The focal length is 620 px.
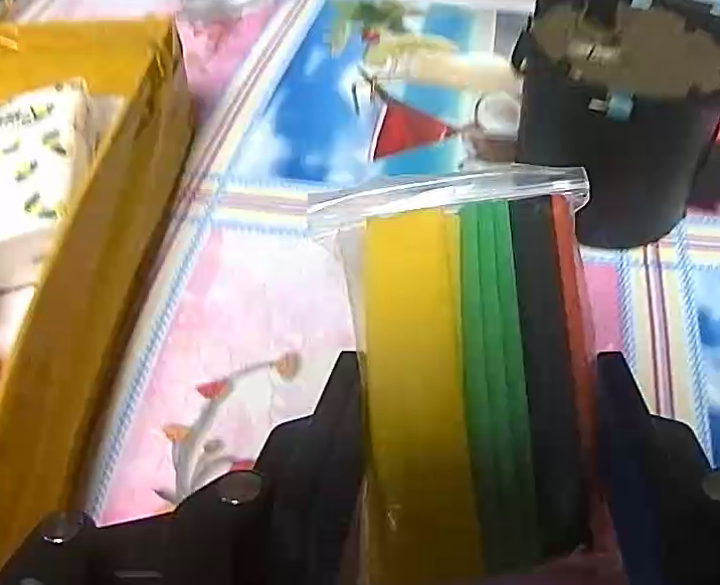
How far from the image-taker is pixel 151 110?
18.5 cm

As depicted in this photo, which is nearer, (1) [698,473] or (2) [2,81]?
(1) [698,473]

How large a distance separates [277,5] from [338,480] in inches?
10.12

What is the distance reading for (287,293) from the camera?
184 millimetres

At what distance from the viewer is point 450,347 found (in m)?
0.119

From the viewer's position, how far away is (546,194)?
0.447 feet

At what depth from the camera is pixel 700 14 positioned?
15.2cm

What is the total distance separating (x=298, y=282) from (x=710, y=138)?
0.129 meters

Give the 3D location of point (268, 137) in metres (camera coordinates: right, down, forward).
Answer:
(-0.035, -0.057, 0.225)

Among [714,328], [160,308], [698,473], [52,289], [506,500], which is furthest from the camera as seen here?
[160,308]

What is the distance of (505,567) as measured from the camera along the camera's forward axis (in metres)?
0.104

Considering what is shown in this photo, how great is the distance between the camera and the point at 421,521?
10.9 centimetres

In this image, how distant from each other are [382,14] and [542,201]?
0.178 m

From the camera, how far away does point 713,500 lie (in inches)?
2.84

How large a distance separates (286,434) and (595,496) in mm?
58

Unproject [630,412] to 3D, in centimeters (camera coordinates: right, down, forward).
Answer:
(4.5, 2.2, 9.8)

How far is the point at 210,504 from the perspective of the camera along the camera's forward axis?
86 mm

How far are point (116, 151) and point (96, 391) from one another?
67 mm

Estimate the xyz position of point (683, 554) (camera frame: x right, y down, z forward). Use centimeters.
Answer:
(4.0, 3.6, 6.8)

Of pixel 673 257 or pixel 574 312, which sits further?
pixel 673 257

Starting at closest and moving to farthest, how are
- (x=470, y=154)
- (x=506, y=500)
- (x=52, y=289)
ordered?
(x=506, y=500) → (x=52, y=289) → (x=470, y=154)

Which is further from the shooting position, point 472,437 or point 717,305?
point 717,305

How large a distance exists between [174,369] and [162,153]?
72 millimetres
